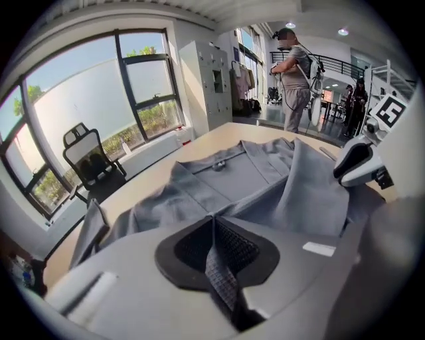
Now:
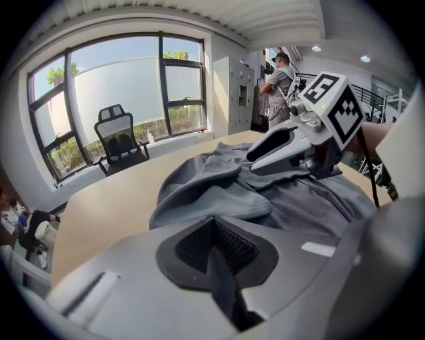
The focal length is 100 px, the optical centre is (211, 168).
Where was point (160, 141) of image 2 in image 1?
[137, 149]
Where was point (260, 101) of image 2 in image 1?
[238, 84]
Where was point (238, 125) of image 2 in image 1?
[218, 115]
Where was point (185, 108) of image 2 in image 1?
[159, 106]
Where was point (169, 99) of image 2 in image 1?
[137, 101]
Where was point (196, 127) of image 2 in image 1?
[174, 125]
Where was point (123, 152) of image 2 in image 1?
[98, 173]
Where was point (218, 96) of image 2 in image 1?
[191, 86]
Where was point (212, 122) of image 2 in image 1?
[190, 116]
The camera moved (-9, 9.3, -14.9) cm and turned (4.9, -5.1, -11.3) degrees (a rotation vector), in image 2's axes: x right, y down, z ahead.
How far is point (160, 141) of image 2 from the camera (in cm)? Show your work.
Same point in image 1: (137, 149)
Lens distortion: too large to triangulate
Estimated depth ≈ 178.6 cm
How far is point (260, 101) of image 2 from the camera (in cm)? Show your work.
Same point in image 1: (238, 84)
Lens distortion: too large to triangulate
Estimated depth ≈ 241.8 cm
